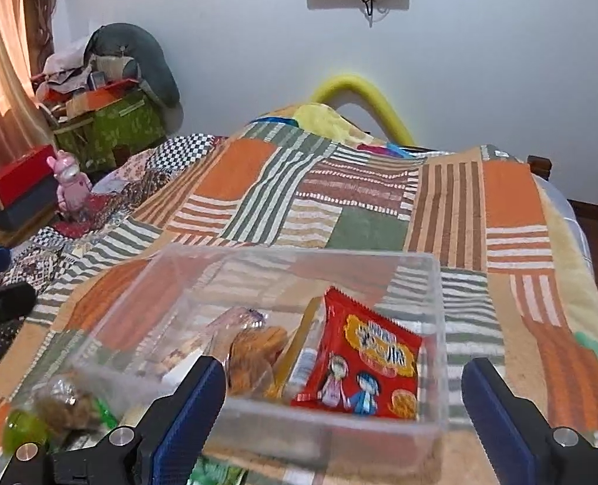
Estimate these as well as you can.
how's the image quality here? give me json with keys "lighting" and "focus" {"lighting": "indoor, fairly even", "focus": "a bit soft"}
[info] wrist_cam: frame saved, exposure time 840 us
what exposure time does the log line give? the log line gives an exposure time of 840 us.
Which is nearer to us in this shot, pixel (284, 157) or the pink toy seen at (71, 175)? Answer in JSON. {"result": "pixel (284, 157)"}
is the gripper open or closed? the gripper is open, with its two fingers spread well apart.
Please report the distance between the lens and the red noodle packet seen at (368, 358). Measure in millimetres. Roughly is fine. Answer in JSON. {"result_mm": 236}
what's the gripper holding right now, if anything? nothing that i can see
